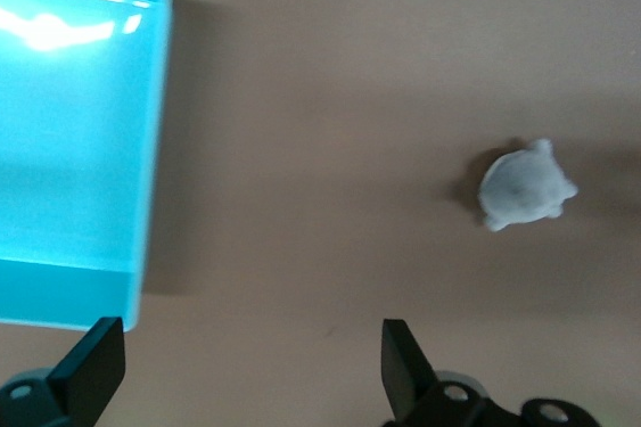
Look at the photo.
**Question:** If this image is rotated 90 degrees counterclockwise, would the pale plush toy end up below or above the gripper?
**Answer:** above

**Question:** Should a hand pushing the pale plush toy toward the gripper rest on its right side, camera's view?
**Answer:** yes

